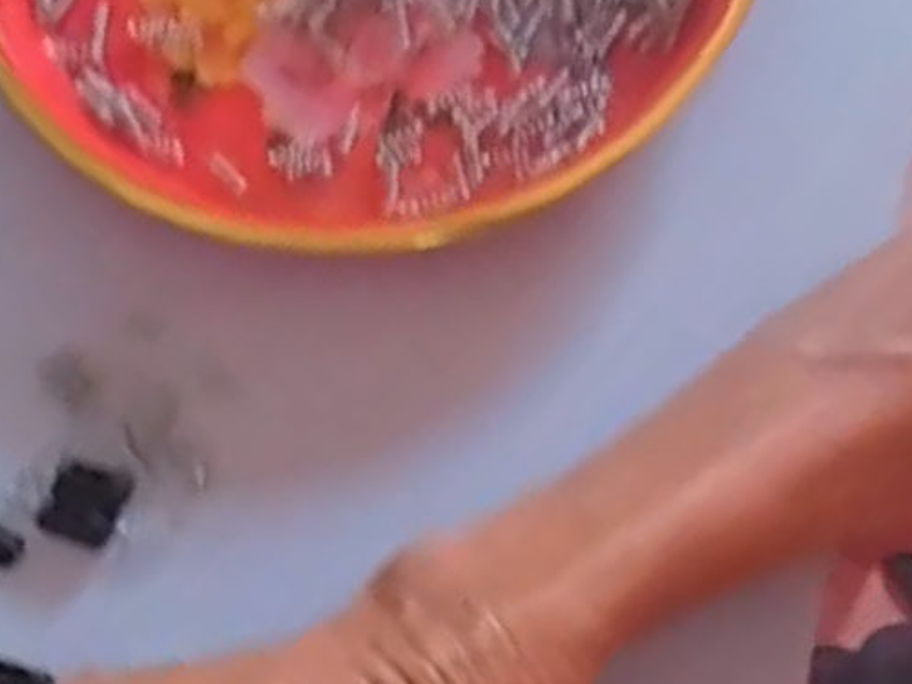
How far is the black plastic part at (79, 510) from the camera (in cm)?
32.9
